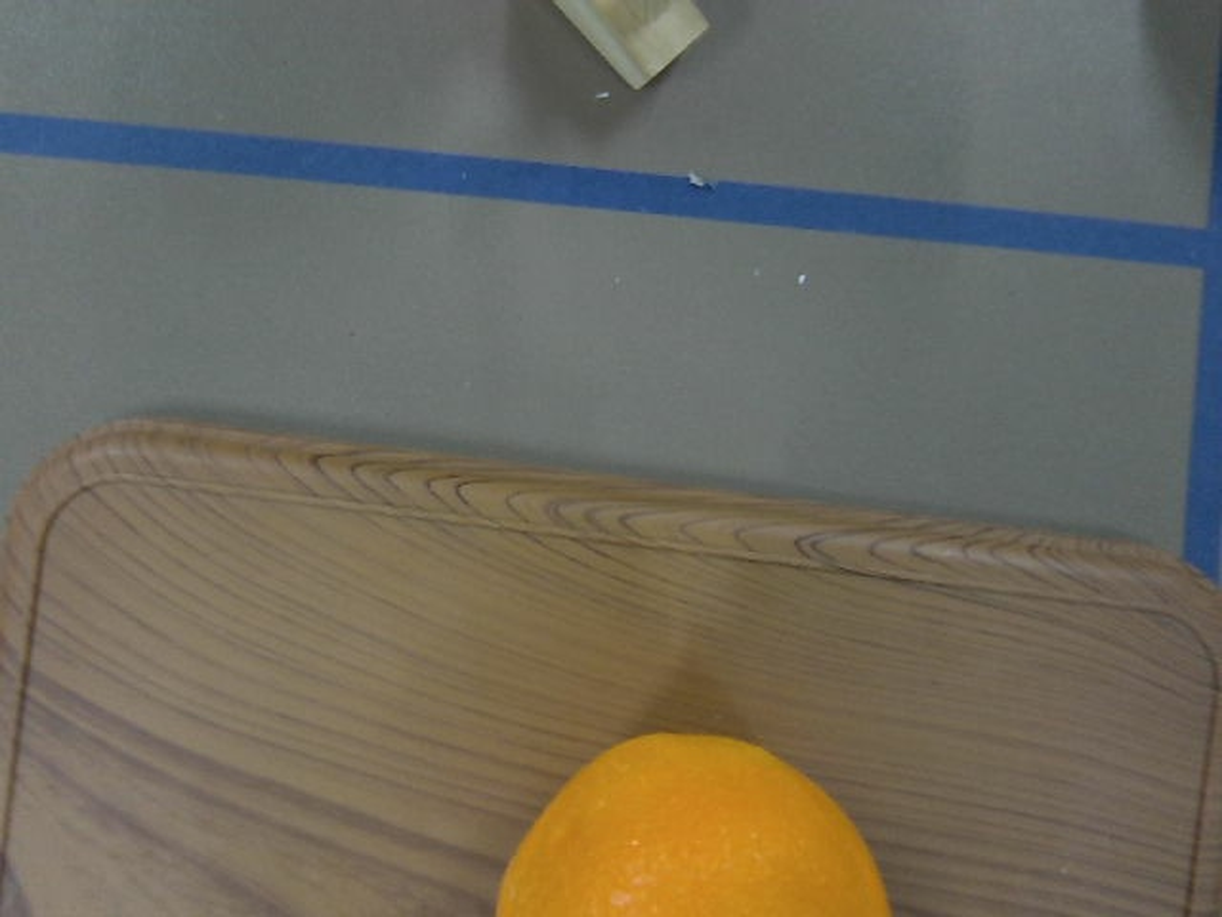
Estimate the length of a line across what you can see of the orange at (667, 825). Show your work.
Physical span ≈ 6.2 cm
Endpoints: (533, 825), (854, 825)
Span in pixels = 854 - 533 = 321 px
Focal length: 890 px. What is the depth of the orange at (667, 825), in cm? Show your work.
Distance = focal length * physical span / span in pixels = 890 * 6.2 / 321 = 17.2 cm
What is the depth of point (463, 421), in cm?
22.2
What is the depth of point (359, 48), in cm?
22.1
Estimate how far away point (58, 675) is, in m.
0.204
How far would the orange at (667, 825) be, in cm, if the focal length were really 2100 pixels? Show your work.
Distance = focal length * physical span / span in pixels = 2100 * 6.2 / 321 = 40.6 cm
